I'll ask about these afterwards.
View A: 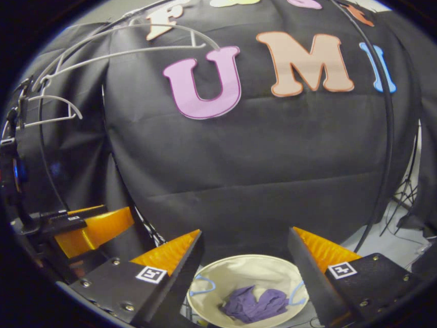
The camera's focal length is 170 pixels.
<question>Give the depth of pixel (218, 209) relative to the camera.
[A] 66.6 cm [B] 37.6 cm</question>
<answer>[A]</answer>
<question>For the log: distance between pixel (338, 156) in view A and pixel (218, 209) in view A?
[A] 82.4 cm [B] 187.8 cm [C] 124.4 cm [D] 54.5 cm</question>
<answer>[D]</answer>
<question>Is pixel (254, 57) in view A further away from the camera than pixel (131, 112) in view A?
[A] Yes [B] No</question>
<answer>[B]</answer>
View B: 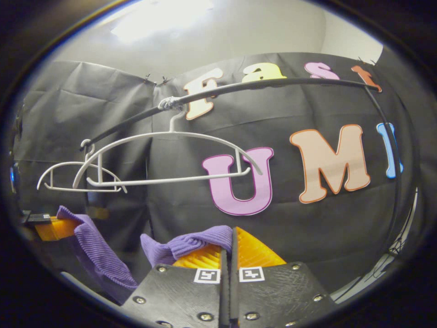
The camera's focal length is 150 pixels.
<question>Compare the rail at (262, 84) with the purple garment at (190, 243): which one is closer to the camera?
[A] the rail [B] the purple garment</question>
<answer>[B]</answer>
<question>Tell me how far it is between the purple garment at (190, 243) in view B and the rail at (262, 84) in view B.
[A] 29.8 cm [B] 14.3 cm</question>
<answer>[A]</answer>
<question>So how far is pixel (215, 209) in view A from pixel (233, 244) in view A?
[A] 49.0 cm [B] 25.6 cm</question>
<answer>[B]</answer>
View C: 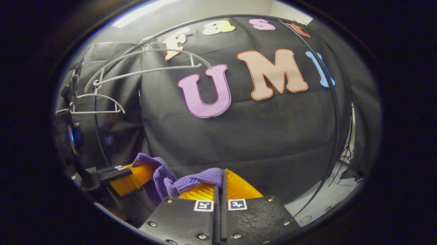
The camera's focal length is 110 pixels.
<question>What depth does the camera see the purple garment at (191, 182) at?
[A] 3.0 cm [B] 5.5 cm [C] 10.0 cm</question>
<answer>[C]</answer>
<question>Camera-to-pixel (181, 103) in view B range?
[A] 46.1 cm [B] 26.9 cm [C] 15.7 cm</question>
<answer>[B]</answer>
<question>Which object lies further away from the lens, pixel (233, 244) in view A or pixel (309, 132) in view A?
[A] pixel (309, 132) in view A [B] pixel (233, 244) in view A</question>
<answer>[B]</answer>
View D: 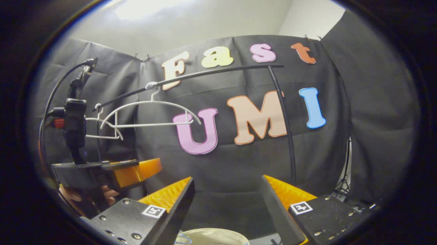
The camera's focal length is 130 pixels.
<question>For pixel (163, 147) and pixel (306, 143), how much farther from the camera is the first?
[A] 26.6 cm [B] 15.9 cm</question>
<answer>[B]</answer>
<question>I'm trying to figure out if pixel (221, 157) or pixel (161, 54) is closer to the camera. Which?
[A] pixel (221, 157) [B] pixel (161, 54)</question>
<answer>[A]</answer>
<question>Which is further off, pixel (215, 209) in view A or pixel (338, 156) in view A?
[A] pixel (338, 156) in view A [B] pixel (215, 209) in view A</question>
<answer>[B]</answer>
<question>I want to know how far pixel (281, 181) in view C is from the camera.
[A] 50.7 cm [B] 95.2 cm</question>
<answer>[A]</answer>
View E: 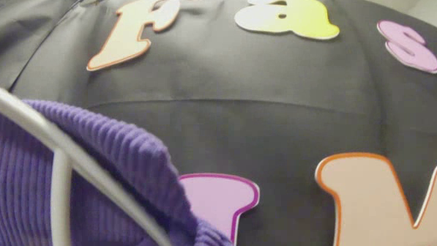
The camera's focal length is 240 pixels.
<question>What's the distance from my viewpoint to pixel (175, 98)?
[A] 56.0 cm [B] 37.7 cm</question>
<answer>[B]</answer>
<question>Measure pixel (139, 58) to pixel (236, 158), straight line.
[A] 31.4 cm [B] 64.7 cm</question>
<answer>[A]</answer>
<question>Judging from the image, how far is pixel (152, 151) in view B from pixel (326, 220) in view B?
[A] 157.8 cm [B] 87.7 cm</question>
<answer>[B]</answer>
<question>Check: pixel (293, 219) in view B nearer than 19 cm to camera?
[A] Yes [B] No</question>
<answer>[B]</answer>
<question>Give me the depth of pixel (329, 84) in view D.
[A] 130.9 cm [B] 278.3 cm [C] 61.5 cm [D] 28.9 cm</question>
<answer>[C]</answer>
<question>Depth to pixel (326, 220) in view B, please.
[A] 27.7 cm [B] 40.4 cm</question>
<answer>[B]</answer>
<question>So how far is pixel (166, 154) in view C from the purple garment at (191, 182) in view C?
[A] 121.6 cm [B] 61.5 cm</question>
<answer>[B]</answer>
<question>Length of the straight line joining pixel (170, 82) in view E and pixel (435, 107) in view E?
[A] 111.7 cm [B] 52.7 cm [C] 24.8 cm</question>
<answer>[B]</answer>
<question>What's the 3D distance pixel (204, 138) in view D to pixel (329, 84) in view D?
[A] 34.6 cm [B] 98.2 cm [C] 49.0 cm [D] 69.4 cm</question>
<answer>[B]</answer>
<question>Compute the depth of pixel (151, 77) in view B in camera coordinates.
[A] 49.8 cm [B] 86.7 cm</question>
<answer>[B]</answer>
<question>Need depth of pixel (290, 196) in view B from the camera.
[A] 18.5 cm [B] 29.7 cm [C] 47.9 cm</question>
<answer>[C]</answer>
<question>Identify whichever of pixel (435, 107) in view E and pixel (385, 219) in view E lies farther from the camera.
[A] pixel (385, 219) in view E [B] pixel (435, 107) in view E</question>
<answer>[B]</answer>
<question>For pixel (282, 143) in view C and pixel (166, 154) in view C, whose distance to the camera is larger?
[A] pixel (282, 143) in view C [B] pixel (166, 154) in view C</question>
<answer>[B]</answer>
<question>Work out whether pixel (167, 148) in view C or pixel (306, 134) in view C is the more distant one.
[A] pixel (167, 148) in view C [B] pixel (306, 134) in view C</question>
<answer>[A]</answer>
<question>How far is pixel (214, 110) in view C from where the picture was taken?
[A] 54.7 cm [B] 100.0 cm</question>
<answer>[A]</answer>
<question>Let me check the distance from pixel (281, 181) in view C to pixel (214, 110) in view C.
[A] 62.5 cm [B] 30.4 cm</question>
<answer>[A]</answer>
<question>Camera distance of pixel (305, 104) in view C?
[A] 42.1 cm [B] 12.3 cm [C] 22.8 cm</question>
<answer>[A]</answer>
